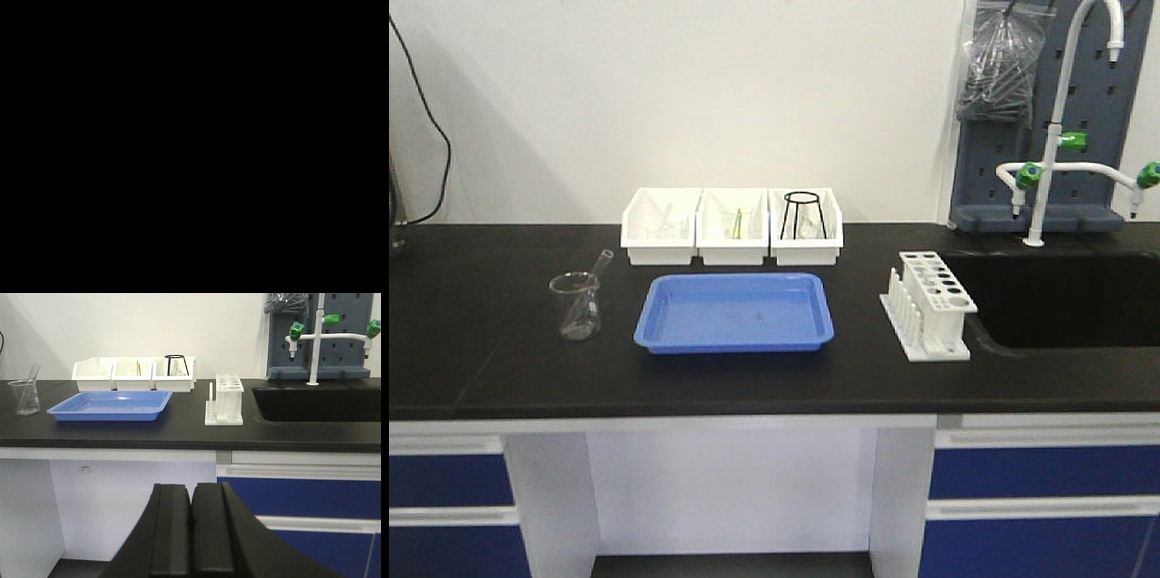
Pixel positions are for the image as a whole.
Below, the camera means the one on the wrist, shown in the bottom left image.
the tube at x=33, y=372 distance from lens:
89.5 cm
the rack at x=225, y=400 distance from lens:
77.2 cm
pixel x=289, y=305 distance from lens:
116.6 cm
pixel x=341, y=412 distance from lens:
113.7 cm
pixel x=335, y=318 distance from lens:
107.9 cm
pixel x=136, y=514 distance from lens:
123.1 cm
